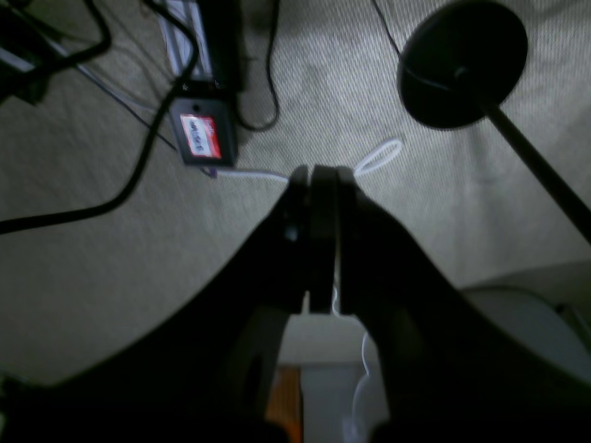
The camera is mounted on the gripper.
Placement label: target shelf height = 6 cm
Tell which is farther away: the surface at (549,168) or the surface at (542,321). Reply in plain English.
The more distant is the surface at (542,321).
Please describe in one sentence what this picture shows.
The picture shows a dark gripper-like shape reaching in from the bottom edge over a grey-beige, fabric-like surface, with black and white cables, a small dark box bearing a red and white label, and a round black disc attached to a thin black rod.
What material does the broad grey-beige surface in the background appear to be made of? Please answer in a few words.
Woven fabric
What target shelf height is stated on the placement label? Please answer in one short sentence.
The stated target shelf height is 6 cm.
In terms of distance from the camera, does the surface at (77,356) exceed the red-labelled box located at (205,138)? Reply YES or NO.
YES
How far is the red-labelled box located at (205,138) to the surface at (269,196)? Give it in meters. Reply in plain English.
roughly 0.241 m
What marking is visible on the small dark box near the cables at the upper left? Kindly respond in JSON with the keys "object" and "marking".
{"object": "small dark box", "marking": "red and white label"}
